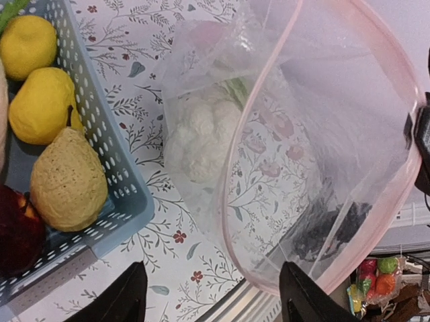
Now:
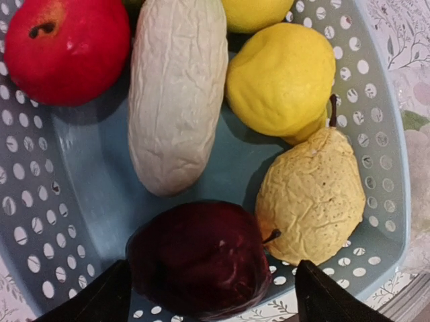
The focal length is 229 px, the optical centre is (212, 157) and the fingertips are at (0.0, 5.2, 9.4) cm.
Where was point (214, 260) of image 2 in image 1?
out of view
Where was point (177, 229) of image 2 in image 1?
out of view
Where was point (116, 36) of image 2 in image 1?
out of view
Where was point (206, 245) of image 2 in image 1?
out of view
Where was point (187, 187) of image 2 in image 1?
out of view
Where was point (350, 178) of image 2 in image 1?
[73, 154]
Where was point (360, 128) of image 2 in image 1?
[95, 124]
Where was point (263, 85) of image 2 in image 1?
[16, 110]
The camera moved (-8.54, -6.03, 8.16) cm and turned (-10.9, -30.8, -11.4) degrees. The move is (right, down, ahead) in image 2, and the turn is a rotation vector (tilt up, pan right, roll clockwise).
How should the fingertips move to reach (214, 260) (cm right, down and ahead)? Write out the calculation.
In image 1: out of view, so can't triangulate
Depth by eye ≈ 9.3 cm
Right of the camera ≈ 0.1 cm
Down from the camera ≈ 4.5 cm
Offset = (right, down, depth) − fingertips = (0.1, 4.5, 9.3) − (0.0, 5.2, 9.4) = (0.1, -0.7, -0.1) cm
Between the fingers? yes
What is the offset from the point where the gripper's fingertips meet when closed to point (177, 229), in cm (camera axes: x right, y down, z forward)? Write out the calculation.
In image 1: out of view, so can't triangulate
Depth by eye ≈ 10.3 cm
Right of the camera = (x − centre x) × depth / focal length = (177 − 212) × 10.3 / 229 = -1.6 cm
Down from the camera = (y − centre y) × depth / focal length = (229 − 157) × 10.3 / 229 = 3.2 cm
Offset = (right, down, depth) − fingertips = (-1.6, 3.2, 10.3) − (0.0, 5.2, 9.4) = (-1.6, -2.0, 0.9) cm
Between the fingers? no
